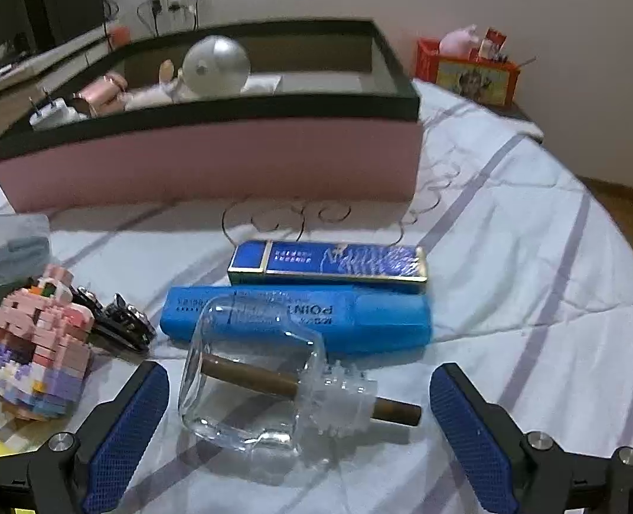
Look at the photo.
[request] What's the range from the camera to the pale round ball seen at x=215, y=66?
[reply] It's roughly 19 cm from the lens.
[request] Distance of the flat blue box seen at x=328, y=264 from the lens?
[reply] 14 cm.
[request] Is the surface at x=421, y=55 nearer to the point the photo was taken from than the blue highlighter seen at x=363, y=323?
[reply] no
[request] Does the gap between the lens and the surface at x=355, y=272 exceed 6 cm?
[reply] yes
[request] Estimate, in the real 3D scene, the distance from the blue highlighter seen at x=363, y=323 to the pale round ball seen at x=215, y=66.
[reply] It comes to 17 cm.
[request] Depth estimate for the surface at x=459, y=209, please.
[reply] That's 18 cm.
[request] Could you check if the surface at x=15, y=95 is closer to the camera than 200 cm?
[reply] yes
